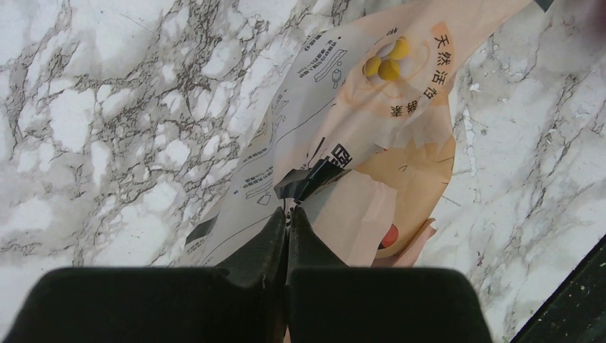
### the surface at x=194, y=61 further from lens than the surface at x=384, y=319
yep

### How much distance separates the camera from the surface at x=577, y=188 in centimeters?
26.9 cm

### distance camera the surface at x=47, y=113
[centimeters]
27.3 cm

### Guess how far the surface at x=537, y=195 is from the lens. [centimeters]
27.1 cm

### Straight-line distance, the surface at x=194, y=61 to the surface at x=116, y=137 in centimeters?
9.8 cm

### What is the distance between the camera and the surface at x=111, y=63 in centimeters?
26.4 cm

